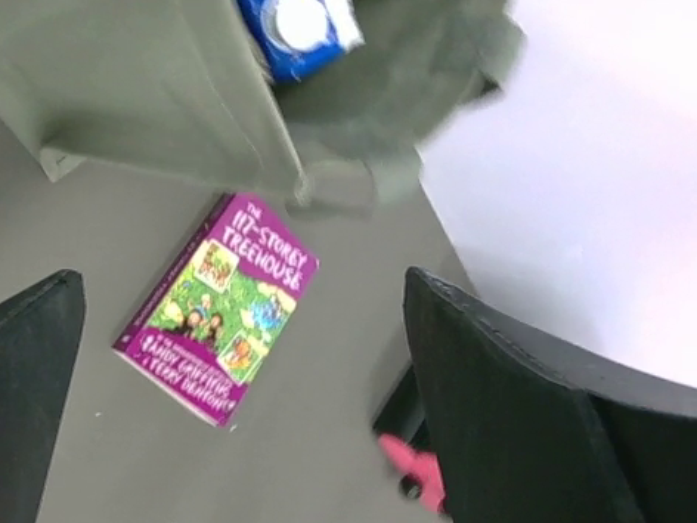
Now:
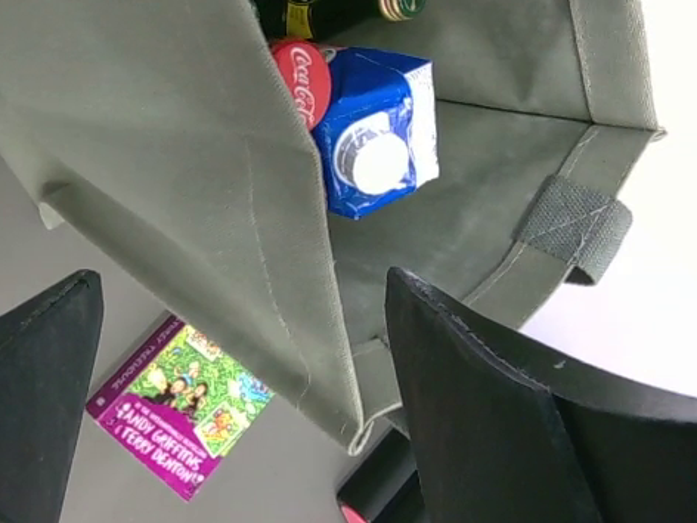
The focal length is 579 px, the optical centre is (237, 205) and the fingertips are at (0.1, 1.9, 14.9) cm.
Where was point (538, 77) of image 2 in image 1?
out of view
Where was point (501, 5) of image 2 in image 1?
out of view
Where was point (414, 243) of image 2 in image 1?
[355, 102]
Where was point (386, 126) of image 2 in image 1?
out of view
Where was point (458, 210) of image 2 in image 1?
[387, 70]
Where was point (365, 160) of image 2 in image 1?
[285, 13]
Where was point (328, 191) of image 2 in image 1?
[263, 49]
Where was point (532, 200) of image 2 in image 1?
[441, 39]
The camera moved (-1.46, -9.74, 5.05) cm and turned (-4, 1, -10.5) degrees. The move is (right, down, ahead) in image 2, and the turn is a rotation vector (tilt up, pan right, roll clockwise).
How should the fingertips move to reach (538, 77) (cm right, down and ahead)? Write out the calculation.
Same point in image 1: out of view, so can't triangulate
Depth ≈ 29.8 cm
Right of the camera = (x − centre x) × depth / focal length = (538 − 237) × 29.8 / 579 = 15.5 cm
Down from the camera = (y − centre y) × depth / focal length = (77 − 205) × 29.8 / 579 = -6.6 cm
From the fingertips = (right, down, depth) − fingertips = (15.5, -6.6, 29.8) − (0.1, 1.9, 14.9) = (15.4, -8.5, 14.9) cm
Between the fingers? no
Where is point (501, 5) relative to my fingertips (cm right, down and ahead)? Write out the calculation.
Same point in image 1: out of view, so can't triangulate
Depth ≈ 29.3 cm
Right of the camera ≈ 13.5 cm
Down from the camera ≈ -10.2 cm
From the fingertips = (right, down, depth) − fingertips = (13.5, -10.2, 29.3) − (0.1, 1.9, 14.9) = (13.4, -12.1, 14.4) cm
Between the fingers? no
